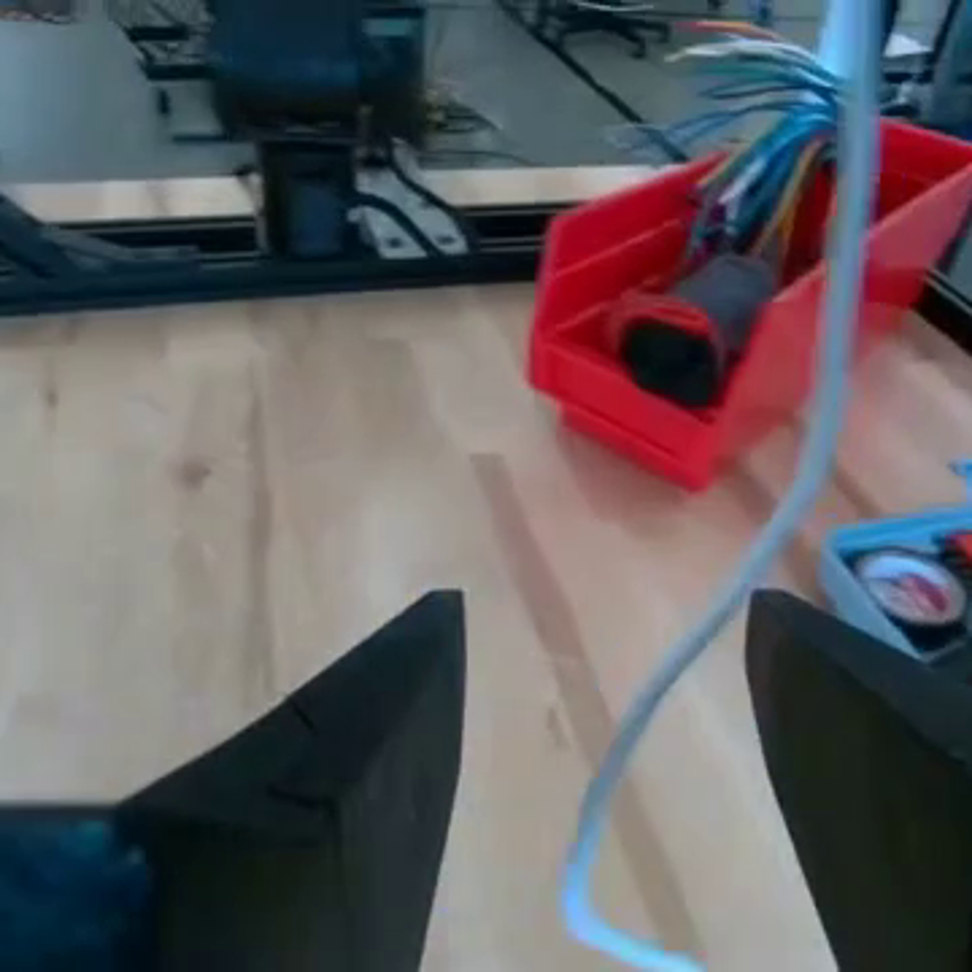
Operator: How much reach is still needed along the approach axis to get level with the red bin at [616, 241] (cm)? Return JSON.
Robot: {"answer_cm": 31.3}
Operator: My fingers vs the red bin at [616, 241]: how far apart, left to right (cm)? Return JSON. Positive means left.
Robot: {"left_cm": -2.7}
